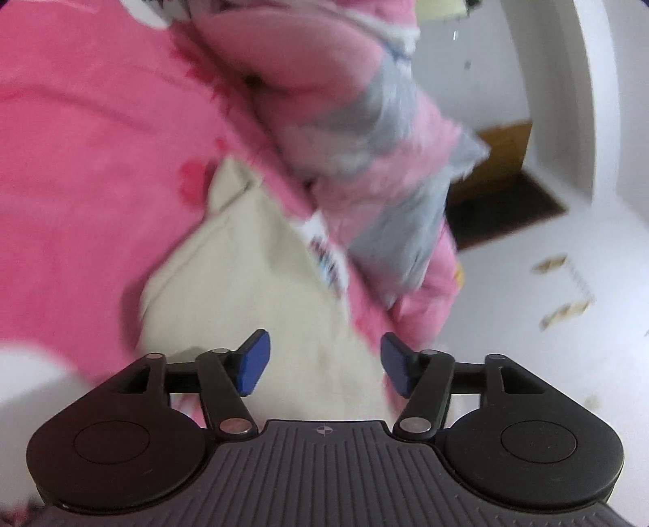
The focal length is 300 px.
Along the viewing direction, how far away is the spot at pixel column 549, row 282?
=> 158.5 centimeters.
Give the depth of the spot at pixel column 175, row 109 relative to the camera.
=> 24.7 centimeters.
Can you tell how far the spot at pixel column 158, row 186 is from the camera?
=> 20.4 centimeters.
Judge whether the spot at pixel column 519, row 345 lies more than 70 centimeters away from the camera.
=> Yep.
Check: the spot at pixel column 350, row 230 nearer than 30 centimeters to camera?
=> Nope.
